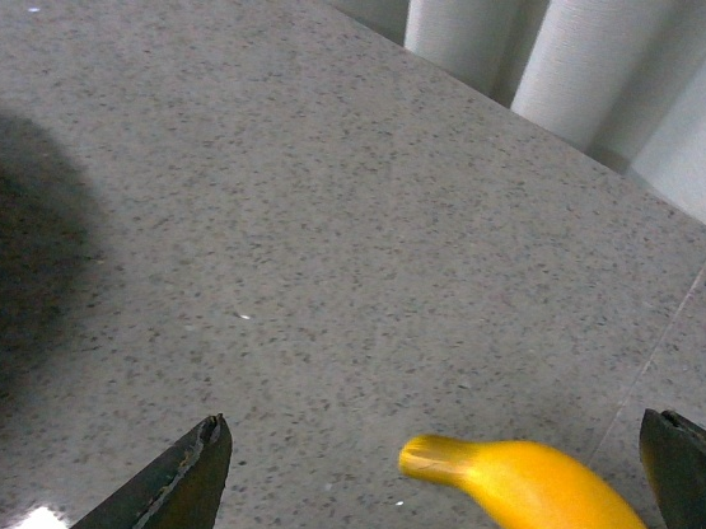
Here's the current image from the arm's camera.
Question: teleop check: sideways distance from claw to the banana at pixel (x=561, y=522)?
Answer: Around 2.1in to the right.

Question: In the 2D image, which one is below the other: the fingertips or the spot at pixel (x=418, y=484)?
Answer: In the 2D image, the spot at pixel (x=418, y=484) is below the fingertips.

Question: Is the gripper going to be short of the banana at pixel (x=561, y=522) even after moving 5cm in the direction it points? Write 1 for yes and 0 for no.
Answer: 0

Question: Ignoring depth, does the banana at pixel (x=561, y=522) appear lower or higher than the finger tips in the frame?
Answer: In the frame, the banana at pixel (x=561, y=522) appears lower than the finger tips.

